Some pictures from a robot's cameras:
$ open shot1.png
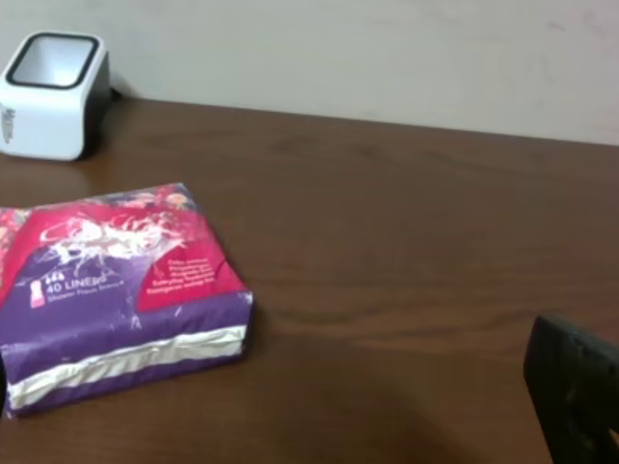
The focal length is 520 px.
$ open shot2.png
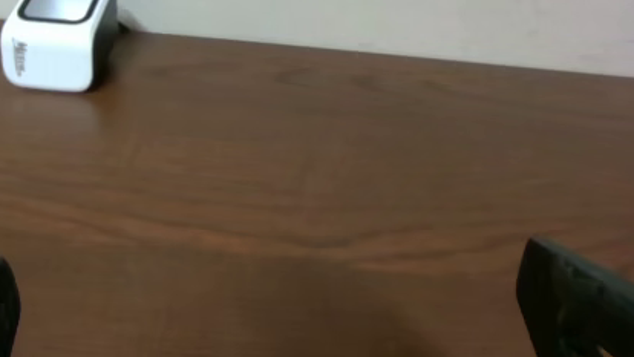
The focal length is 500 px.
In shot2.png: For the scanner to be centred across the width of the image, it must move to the right.
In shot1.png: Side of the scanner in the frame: left.
